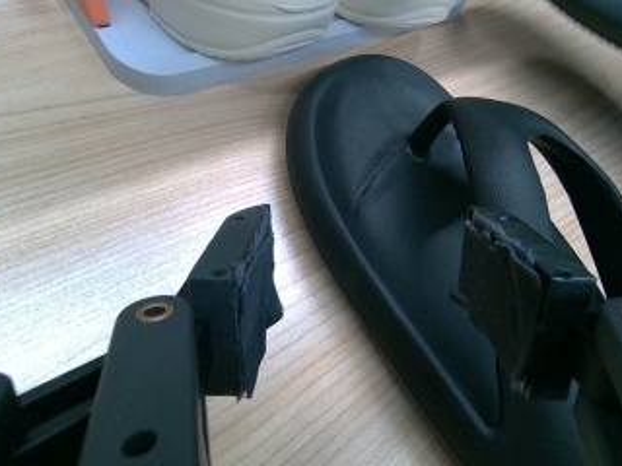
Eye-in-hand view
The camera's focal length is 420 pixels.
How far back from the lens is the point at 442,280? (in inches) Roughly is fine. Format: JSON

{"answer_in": 7}

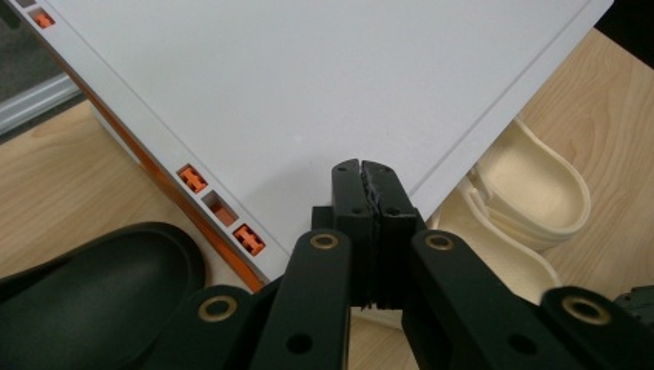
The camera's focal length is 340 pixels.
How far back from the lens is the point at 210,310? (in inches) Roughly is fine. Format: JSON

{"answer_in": 2}

